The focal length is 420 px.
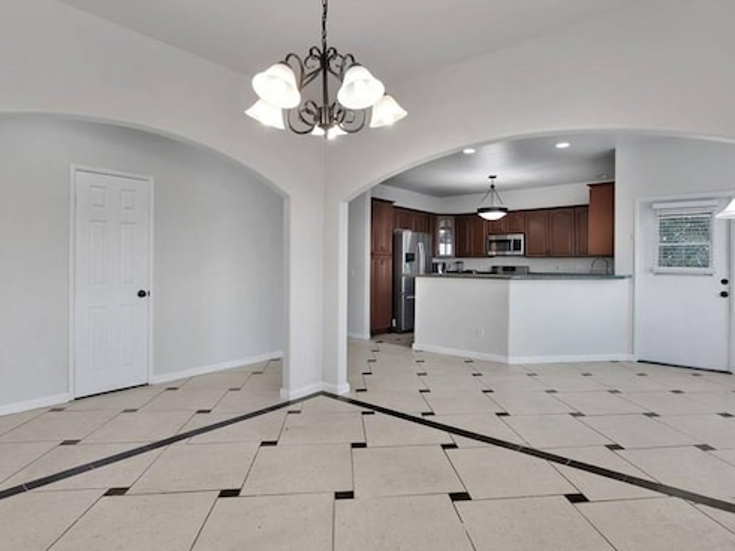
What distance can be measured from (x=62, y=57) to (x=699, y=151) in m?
6.51

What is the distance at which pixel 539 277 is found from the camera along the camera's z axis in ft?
18.1

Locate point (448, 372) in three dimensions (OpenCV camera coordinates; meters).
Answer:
(1.00, 1.17, 5.08)

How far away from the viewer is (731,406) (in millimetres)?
3726

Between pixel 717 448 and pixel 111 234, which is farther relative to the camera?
pixel 111 234

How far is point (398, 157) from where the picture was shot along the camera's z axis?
384 centimetres

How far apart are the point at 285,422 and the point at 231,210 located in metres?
2.89

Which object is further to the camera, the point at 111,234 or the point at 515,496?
the point at 111,234

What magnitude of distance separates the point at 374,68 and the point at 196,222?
276 centimetres

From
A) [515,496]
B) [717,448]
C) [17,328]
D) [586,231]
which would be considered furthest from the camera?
[586,231]

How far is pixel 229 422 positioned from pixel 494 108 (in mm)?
3337

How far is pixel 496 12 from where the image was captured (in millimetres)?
2738

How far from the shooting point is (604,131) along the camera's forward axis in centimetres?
275

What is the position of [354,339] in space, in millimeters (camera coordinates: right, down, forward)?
(-219, 1106, 7368)

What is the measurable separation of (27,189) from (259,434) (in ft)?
9.72

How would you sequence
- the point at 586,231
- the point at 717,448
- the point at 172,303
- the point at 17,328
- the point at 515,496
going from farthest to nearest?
1. the point at 586,231
2. the point at 172,303
3. the point at 17,328
4. the point at 717,448
5. the point at 515,496

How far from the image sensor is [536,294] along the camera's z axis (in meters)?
5.48

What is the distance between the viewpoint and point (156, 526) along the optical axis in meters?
2.17

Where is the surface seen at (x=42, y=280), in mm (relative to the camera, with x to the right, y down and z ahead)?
(-2916, 41, 3917)

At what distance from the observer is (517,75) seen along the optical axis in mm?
3117

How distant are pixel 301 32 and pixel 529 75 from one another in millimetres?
1731

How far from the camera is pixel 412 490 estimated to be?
245 centimetres

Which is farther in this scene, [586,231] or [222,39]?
[586,231]
